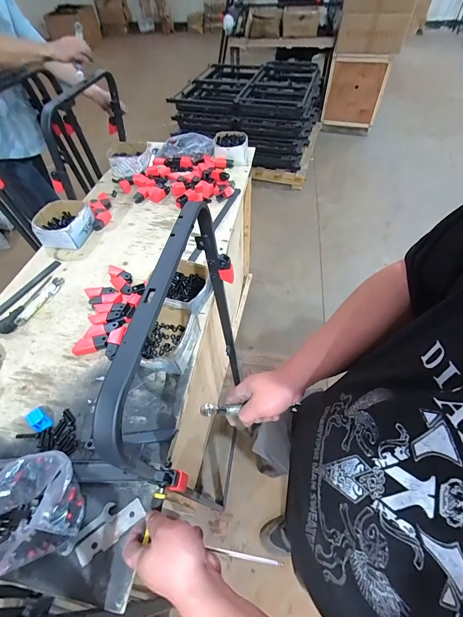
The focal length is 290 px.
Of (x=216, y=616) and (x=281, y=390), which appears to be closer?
(x=216, y=616)

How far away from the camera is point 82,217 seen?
1.037 m

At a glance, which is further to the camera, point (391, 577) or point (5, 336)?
point (5, 336)

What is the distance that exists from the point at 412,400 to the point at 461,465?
5.1 centimetres

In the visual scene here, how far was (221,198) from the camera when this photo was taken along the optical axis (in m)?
1.195

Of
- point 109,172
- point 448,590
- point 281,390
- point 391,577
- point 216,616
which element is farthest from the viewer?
point 109,172

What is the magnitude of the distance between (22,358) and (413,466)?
0.848 meters

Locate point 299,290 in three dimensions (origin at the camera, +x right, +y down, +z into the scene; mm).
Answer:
(447, -122, 1926)

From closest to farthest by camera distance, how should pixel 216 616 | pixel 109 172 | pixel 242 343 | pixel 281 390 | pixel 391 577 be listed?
pixel 391 577
pixel 216 616
pixel 281 390
pixel 109 172
pixel 242 343

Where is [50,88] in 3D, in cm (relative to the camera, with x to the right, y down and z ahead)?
(-99.1, -120.4, 159.8)

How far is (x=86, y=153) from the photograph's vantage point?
69.81 inches

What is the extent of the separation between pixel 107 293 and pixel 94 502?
1.676 feet

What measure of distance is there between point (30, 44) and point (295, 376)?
5.684 ft

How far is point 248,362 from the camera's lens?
1523mm

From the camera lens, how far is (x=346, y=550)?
26.0 cm

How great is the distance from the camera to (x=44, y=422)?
619 millimetres

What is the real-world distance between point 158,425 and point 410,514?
50.0cm

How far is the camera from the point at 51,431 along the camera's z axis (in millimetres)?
615

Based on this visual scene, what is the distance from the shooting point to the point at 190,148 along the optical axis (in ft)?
5.008

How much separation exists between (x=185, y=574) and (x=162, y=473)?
142 millimetres

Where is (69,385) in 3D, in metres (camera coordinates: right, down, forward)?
(-0.384, 0.182, 0.690)

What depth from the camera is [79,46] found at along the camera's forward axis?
1276 millimetres
